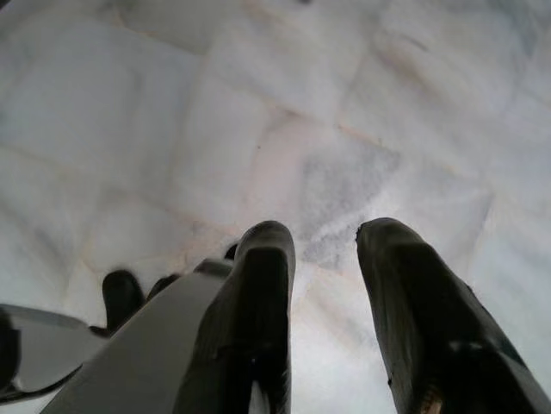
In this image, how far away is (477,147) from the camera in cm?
68.1

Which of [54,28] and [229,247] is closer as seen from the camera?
[229,247]

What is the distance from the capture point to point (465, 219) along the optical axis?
0.678m

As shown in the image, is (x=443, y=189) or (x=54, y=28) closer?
(x=443, y=189)

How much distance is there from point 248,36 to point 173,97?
19.0 cm

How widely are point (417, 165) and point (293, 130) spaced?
251 millimetres

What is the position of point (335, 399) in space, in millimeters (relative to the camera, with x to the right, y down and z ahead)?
(110, 375, 663)

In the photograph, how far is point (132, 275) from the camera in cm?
67.0

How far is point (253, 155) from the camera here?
67.7 cm

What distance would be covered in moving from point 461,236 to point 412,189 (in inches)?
5.17

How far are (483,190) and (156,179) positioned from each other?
0.636 meters

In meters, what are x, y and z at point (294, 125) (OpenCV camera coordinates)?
(0.032, -0.150, 0.680)

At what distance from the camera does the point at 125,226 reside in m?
0.673

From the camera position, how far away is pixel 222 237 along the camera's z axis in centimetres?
67.1

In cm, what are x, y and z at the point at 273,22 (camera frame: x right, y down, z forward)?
(-0.8, -35.4, 68.8)

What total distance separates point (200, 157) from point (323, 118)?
25.0 cm

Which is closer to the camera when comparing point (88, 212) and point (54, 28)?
point (88, 212)

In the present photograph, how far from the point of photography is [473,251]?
2.222 feet

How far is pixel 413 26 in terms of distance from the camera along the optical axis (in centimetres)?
68.9

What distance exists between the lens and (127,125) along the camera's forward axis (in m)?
0.683

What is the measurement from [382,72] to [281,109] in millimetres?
211
